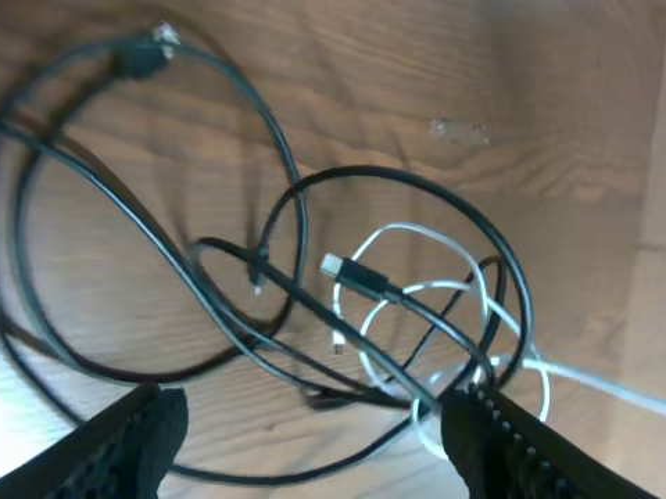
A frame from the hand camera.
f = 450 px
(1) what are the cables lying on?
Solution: the cables are lying on a brown wooden surface.
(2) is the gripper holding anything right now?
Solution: nothing clearly in its grip
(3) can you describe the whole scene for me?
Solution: a tangle of black cables and a thin white one is spread over a brown wood-grain surface. some of the cable ends have plugs, and one has a silvery metal connector. two dark gripper fingers reach in from the bottom edge.
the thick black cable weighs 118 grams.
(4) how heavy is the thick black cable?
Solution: 118 grams
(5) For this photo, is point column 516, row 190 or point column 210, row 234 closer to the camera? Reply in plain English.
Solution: Closer: point column 210, row 234
